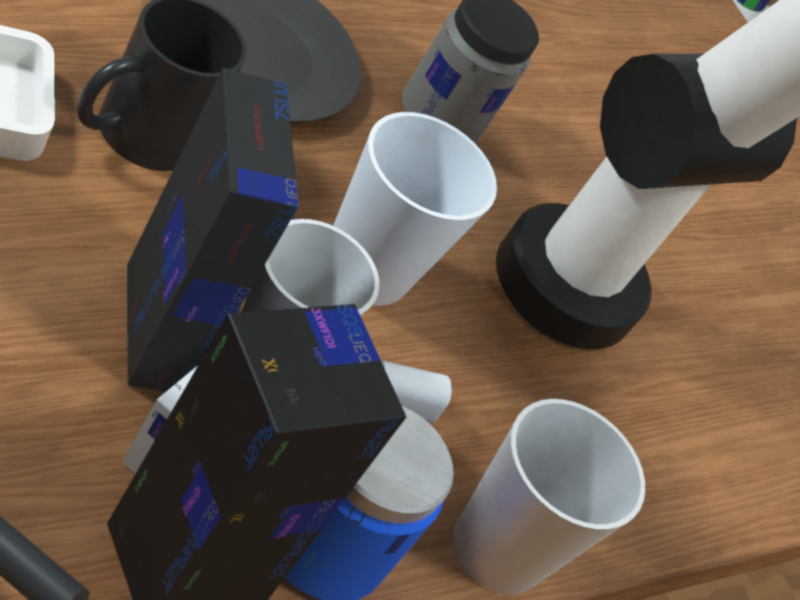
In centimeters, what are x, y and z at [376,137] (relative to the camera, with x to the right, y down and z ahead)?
(-1.5, -10.5, 104.3)

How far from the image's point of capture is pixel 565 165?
4.184ft

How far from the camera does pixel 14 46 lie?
3.508 ft

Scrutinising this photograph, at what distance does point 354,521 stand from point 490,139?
47.2 cm

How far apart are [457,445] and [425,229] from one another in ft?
0.47

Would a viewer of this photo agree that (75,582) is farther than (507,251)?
No

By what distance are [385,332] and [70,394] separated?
0.23 metres

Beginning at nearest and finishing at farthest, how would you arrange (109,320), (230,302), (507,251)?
(230,302)
(109,320)
(507,251)

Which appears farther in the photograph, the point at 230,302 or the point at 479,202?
the point at 479,202

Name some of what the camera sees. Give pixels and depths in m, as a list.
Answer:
- box (255, 455): 0.745 m

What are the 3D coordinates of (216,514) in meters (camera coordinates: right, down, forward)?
(-0.089, 0.104, 0.782)

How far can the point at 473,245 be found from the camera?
116.9 cm

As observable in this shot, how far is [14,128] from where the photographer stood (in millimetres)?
1011

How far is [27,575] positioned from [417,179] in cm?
42.6

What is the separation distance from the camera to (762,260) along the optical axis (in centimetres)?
130.9

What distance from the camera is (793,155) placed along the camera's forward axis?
1.43 metres

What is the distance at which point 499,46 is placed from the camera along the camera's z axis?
3.782ft

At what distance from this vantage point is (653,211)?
1.07 meters
